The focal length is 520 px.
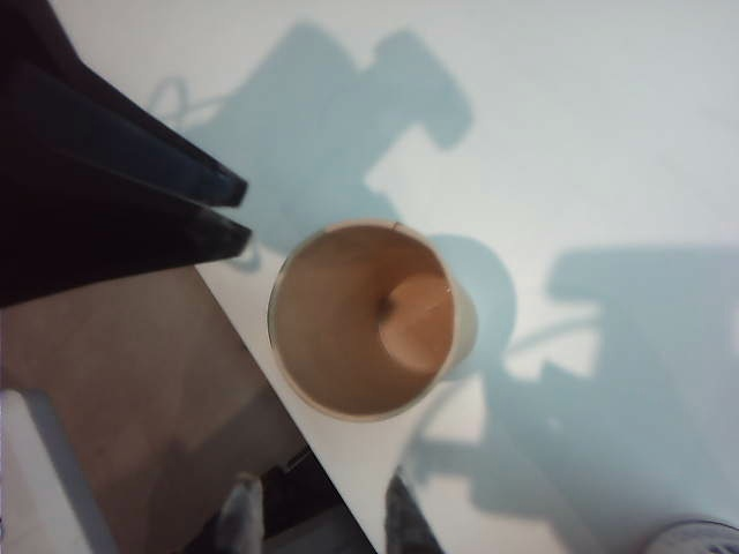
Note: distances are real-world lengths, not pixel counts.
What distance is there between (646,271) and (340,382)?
14.8cm

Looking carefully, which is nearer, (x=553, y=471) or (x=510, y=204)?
(x=553, y=471)

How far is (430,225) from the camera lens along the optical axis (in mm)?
284

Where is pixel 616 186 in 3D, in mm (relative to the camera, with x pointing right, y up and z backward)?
(115, 43, -252)

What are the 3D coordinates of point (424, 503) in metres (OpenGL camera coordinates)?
(0.024, -0.115, -0.266)

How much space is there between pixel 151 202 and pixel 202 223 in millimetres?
15

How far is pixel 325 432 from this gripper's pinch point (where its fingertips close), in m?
0.203

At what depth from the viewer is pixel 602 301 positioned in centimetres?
24.7

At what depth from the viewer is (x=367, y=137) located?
306mm

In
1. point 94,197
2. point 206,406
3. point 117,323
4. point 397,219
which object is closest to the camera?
point 94,197

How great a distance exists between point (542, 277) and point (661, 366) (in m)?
0.065

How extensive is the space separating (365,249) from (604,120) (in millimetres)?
137

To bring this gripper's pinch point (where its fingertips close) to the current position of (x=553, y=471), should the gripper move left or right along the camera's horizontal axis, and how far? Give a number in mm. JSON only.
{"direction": "right", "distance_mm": 92}

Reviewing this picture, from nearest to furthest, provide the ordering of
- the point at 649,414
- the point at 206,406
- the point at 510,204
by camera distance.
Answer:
the point at 649,414 → the point at 510,204 → the point at 206,406

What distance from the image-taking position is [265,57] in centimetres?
34.1

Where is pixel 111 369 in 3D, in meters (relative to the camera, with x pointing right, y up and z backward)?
(-0.631, -0.225, -1.260)

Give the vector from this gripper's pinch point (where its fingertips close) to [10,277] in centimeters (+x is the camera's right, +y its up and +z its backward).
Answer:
(-7.9, 3.7, -3.1)

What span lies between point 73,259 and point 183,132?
0.250 metres

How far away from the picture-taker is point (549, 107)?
0.269m

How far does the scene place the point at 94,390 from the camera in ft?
4.172

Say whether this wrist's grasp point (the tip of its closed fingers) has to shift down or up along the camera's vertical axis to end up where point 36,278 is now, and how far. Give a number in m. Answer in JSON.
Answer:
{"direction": "up", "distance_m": 0.036}

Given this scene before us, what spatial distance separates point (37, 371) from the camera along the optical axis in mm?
1351

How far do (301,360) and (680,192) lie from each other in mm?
186

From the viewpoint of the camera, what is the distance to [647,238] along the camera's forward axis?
24.4cm

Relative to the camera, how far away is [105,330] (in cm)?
128.4

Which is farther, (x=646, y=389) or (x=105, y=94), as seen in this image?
(x=646, y=389)

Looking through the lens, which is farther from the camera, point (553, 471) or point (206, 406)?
point (206, 406)
